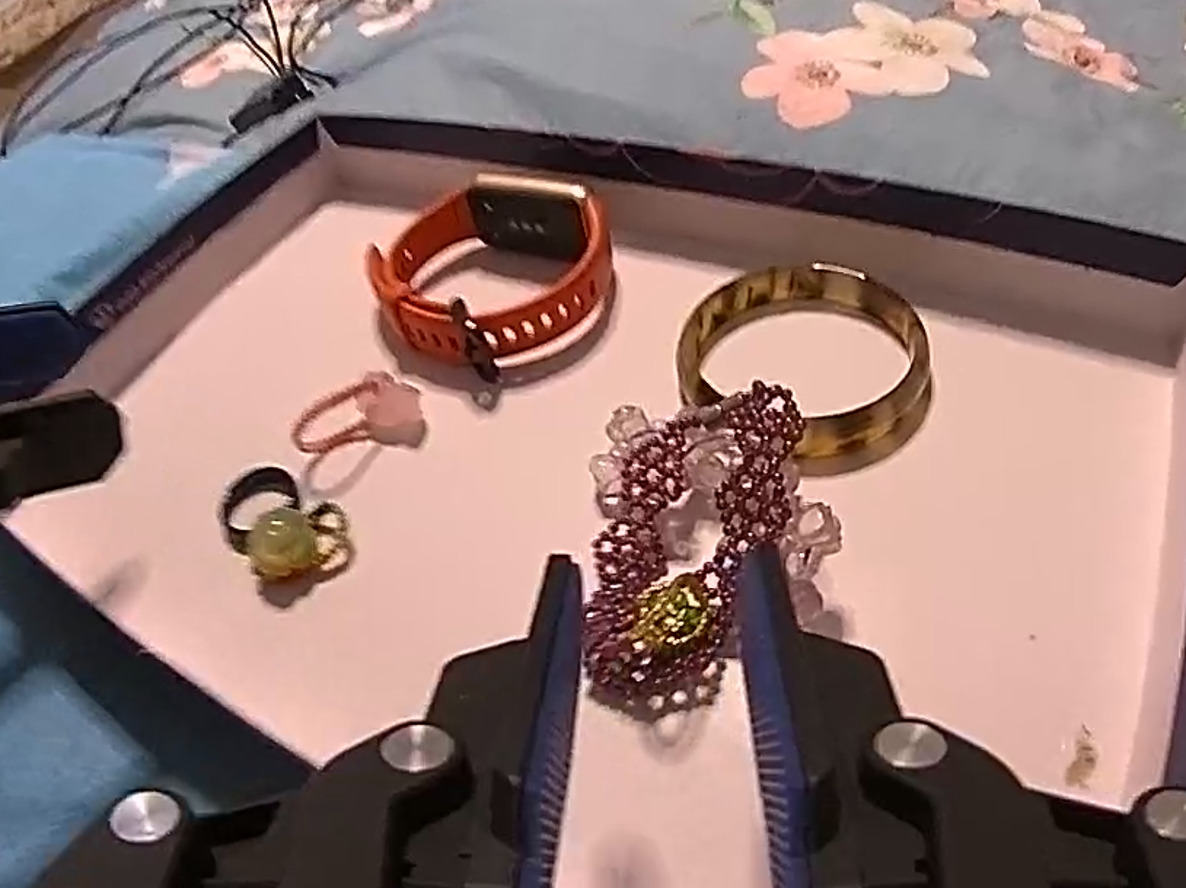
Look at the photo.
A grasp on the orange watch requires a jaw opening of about 6.6 centimetres.
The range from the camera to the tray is 17.1 centimetres.
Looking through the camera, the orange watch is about 25.6 centimetres away.
